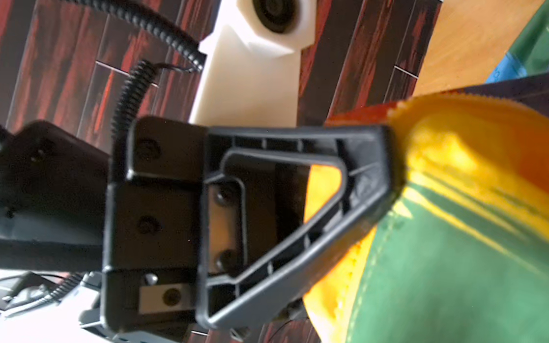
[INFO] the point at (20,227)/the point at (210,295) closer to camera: point at (210,295)
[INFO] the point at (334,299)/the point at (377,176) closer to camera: point at (377,176)
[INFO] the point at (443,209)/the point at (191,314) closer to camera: point at (443,209)
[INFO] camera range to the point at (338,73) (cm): 75.6
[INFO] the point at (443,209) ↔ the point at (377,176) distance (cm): 1.5
